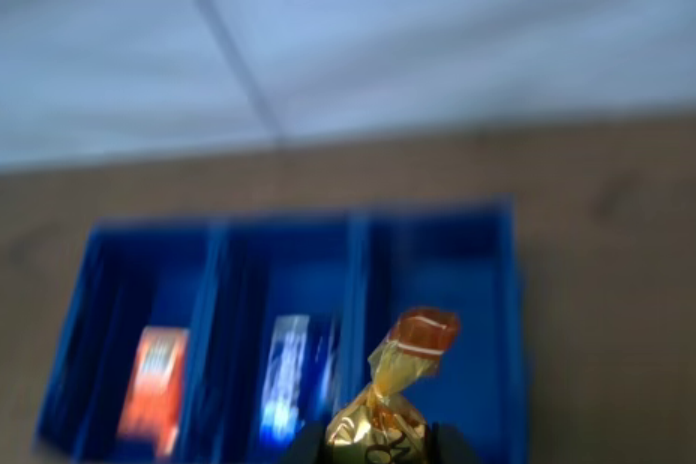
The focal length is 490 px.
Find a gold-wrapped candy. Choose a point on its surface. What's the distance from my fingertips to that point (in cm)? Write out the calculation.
Where the fingertips would meet: at (390, 426), depth ≈ 9.9 cm
Gold-wrapped candy: at (377, 433), depth ≈ 8.3 cm
Ahead = object depth - fingertip depth = 8.3 - 9.9 = -1.6 cm
Right of the fingertips ≈ -0.2 cm
Down from the fingertips ≈ -0.4 cm
Total distance = sqrt(ahead^2 + right^2 + down^2) = sqrt((-1.6)^2 + (-0.2)^2 + (-0.4)^2) = 1.7 cm
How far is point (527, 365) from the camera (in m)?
0.352
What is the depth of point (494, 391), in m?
0.343
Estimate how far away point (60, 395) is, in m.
0.305
